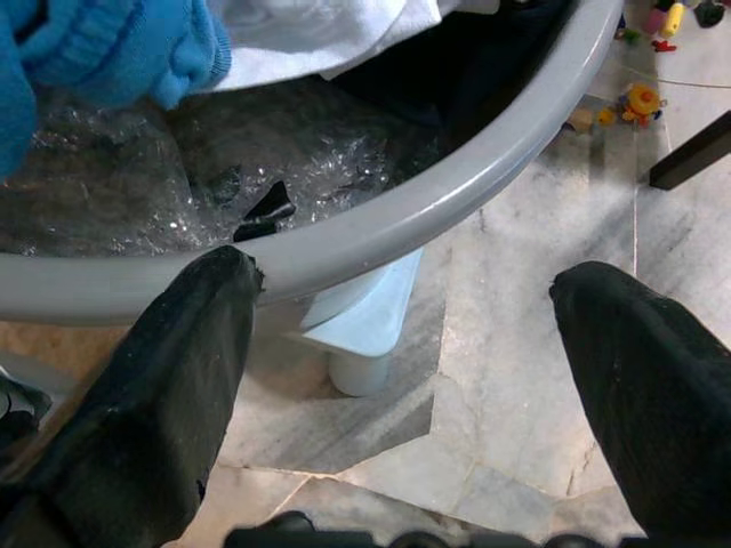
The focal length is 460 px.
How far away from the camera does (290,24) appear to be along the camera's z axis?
0.406ft

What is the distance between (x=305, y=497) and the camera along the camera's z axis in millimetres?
588

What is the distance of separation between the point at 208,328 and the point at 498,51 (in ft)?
0.49

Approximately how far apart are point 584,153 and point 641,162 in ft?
0.32

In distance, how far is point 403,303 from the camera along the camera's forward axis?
40.6 cm

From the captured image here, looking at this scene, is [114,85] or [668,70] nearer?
[114,85]

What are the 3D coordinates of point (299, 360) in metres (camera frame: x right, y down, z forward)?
(-0.097, 0.122, 0.632)

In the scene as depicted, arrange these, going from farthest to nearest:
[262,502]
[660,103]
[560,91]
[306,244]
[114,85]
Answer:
[660,103] > [262,502] > [560,91] > [306,244] > [114,85]

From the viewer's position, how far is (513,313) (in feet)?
2.18

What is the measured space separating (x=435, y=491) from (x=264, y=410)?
251 millimetres

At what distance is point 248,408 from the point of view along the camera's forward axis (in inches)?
24.10

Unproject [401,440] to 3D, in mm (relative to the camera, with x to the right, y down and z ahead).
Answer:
(42, 226, 613)

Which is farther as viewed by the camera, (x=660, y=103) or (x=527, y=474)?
(x=660, y=103)

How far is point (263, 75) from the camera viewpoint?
0.417 feet

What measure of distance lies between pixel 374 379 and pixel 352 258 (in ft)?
1.66

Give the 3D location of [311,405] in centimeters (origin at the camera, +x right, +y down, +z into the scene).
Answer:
(-8.0, 18.2, 61.7)

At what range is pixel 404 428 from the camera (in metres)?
0.62

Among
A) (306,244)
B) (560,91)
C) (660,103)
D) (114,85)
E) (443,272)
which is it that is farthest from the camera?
(660,103)

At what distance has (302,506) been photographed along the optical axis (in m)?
0.59

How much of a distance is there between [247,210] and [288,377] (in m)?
0.49

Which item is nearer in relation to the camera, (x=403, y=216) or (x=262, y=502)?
(x=403, y=216)

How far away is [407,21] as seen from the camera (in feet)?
0.43

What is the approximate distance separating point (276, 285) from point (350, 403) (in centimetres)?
54.1
